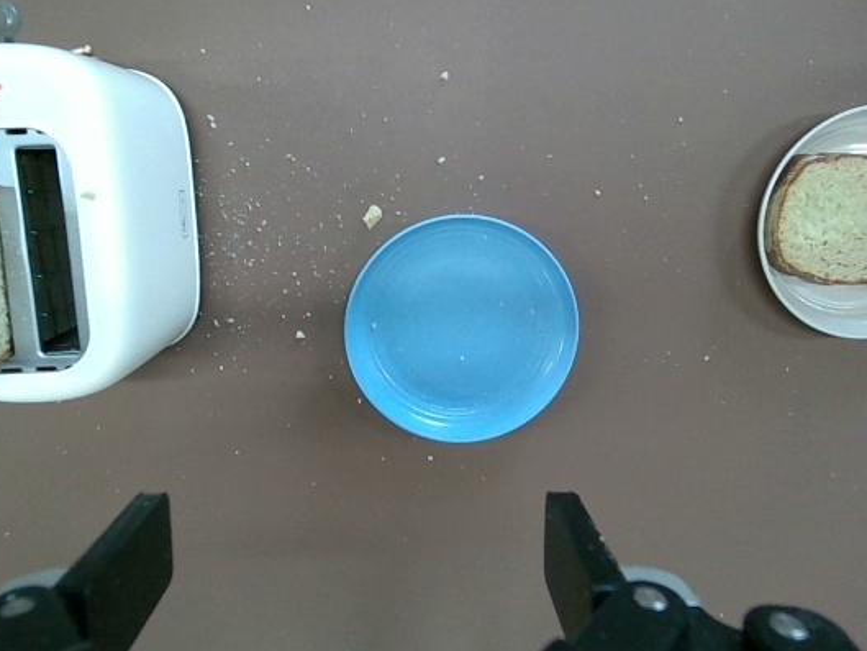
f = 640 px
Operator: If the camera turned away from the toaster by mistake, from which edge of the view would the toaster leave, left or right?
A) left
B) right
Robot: A
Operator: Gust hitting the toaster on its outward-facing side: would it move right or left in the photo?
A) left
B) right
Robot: B
